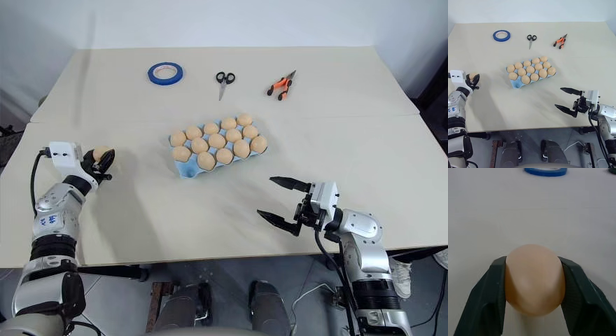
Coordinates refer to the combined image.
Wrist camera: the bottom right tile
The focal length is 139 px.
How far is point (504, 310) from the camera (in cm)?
7.2
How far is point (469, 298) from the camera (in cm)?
6.2
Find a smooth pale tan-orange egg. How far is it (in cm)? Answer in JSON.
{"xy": [535, 278], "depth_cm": 7.2}
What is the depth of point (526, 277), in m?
0.073
